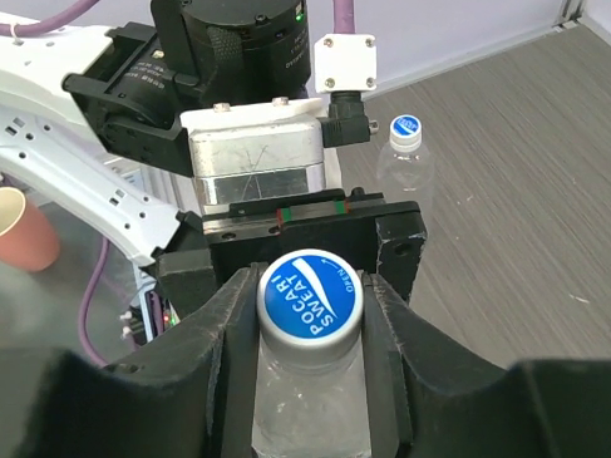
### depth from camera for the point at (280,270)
Close to 13.3 cm.

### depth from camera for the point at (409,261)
Close to 20.9 cm.

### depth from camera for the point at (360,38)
Close to 15.7 cm.

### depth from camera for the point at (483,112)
Close to 74.6 cm.

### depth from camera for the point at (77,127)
Close to 31.0 cm.

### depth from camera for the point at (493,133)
Close to 72.0 cm.

